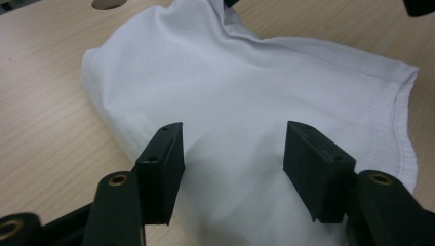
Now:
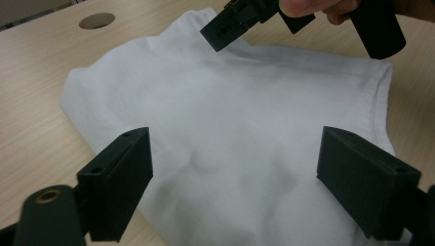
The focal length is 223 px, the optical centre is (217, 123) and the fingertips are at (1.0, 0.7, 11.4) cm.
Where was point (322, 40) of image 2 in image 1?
[338, 26]
